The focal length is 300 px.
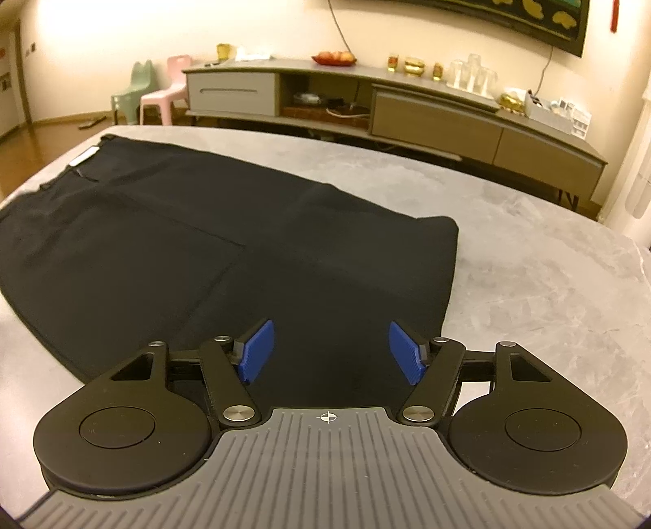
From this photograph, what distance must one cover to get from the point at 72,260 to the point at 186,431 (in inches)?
12.45

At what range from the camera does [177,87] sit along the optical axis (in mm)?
1742

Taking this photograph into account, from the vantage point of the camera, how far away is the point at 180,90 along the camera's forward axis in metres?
1.693

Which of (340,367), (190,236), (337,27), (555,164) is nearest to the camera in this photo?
(340,367)

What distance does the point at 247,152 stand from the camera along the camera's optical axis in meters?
0.443

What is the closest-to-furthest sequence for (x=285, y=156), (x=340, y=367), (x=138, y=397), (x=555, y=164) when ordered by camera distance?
(x=138, y=397) → (x=340, y=367) → (x=285, y=156) → (x=555, y=164)

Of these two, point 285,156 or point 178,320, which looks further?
point 285,156

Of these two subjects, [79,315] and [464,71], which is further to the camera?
[464,71]

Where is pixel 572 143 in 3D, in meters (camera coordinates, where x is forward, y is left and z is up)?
(1.031, -1.142, 0.558)

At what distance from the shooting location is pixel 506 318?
0.238m

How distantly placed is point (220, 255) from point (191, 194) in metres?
0.124

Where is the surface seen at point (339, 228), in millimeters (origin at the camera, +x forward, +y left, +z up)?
(292, -5, 31)

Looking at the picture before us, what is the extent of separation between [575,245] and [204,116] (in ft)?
6.311

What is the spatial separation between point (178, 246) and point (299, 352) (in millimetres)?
159

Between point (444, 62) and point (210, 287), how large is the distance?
66.55 inches

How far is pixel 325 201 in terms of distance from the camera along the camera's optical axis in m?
0.326

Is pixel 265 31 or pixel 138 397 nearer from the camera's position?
pixel 138 397

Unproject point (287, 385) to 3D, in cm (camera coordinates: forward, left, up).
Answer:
(17.4, 2.8, -7.7)

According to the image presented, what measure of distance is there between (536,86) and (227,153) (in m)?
1.671

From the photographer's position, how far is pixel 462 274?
0.907ft

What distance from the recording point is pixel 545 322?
0.235 metres

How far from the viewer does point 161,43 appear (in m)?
1.643

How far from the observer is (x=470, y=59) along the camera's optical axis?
114.5 cm
